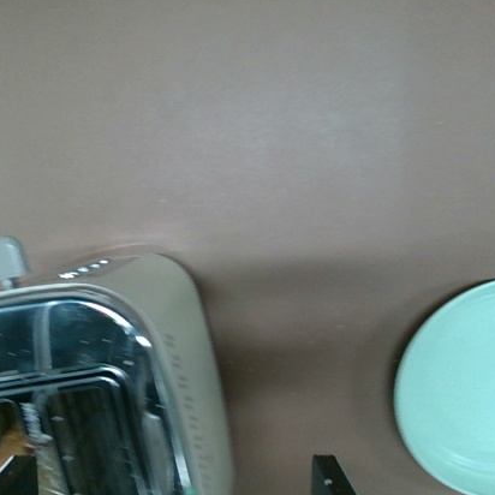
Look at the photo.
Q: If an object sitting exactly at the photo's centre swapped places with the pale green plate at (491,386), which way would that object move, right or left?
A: right
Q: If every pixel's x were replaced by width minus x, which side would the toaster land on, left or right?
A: right
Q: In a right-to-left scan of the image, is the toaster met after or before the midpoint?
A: after
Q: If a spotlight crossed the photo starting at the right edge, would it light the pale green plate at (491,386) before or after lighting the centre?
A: before
